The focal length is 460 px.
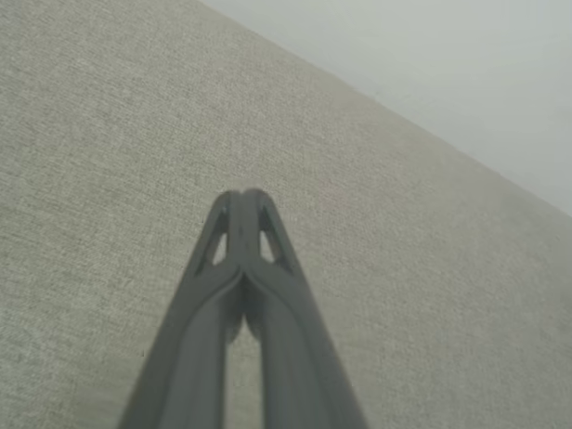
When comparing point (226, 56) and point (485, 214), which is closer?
point (226, 56)

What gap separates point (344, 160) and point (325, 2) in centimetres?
33.3

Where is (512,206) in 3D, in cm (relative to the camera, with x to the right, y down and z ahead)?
(22.9, -0.9, 47.6)

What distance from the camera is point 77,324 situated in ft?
0.573

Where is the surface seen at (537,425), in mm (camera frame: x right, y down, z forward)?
(149, 125, 288)

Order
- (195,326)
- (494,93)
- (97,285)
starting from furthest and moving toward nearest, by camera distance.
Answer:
1. (494,93)
2. (97,285)
3. (195,326)

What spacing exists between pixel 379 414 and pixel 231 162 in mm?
155

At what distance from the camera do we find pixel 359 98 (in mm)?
445

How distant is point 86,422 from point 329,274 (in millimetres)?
143

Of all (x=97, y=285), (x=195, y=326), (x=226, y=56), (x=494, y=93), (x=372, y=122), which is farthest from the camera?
(x=494, y=93)

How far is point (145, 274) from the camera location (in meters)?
0.201

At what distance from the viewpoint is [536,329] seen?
349mm

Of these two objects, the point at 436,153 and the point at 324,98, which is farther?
the point at 436,153

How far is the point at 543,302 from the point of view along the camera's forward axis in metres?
0.381

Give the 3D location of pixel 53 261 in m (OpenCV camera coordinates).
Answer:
(-0.094, 0.019, 0.182)

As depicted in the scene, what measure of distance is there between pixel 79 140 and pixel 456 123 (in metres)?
0.624

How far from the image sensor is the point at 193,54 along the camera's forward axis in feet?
1.081

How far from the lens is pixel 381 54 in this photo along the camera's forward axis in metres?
0.631

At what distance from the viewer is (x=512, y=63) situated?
643 mm

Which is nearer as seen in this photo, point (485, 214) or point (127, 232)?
point (127, 232)

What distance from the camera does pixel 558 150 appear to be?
2.464 feet

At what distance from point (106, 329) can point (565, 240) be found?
0.487 metres

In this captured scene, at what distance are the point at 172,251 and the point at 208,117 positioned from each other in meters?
0.108
